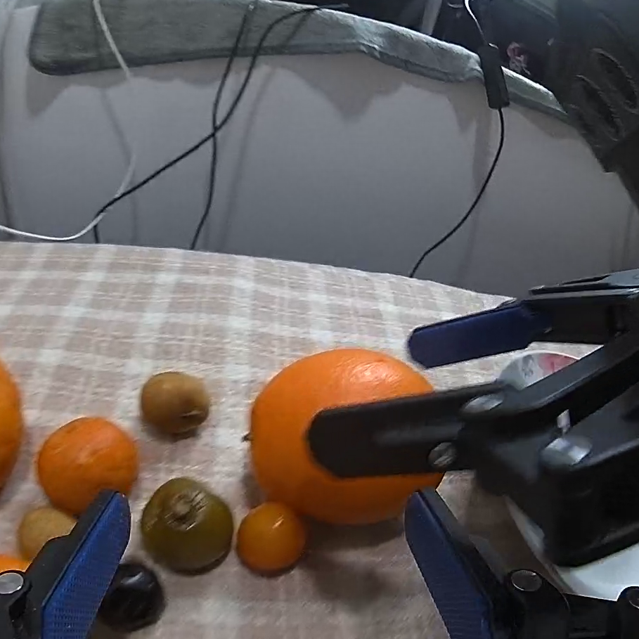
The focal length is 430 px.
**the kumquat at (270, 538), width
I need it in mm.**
~24 mm

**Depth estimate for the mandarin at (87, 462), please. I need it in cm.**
~13.7 cm

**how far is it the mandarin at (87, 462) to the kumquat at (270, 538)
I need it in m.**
~0.067 m

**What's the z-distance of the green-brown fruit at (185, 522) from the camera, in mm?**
~133 mm

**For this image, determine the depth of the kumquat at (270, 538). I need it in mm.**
~138 mm

